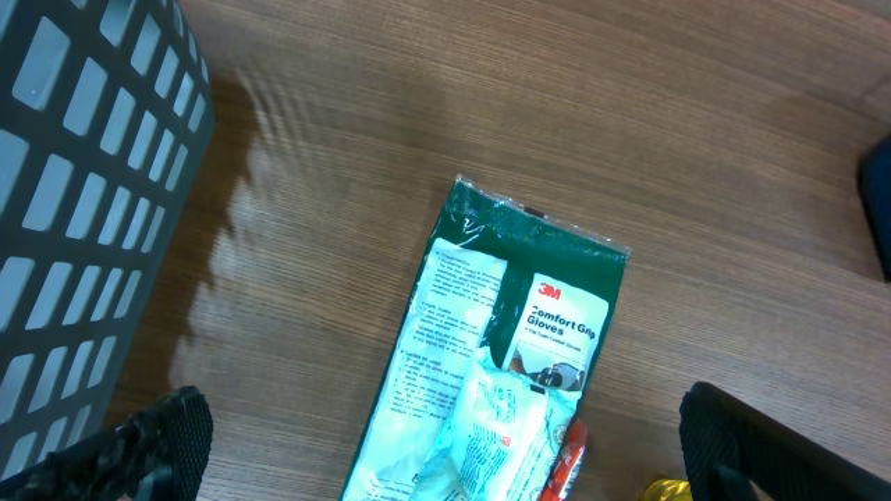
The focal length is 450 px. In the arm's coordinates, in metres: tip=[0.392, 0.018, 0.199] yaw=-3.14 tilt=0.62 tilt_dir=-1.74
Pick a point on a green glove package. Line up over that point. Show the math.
Green glove package: at (518, 280)
Going straight down, the gripper lands at: (407, 349)
Gap right in the picture: about 0.073 m
Gap up in the picture: about 0.045 m
Picture right, in the arm's axes = (cos(yaw), sin(yaw)) = (cos(-3.14), sin(-3.14)) = (-1.000, -0.002)
Picture up, in the arm's axes = (-sin(yaw), cos(yaw)) = (0.002, -1.000)
Move = gap right * picture right + gap up * picture up = 0.073 * (-1.000, -0.002) + 0.045 * (0.002, -1.000) = (-0.073, -0.045) m
Goal = tip + move = (0.392, 0.018) + (-0.073, -0.045) = (0.319, -0.027) m
Length of the move = sqrt((-0.073)^2 + (-0.045)^2) = 0.086 m
Already lined up (within 0.02 m)? 0.086 >= 0.02, so no
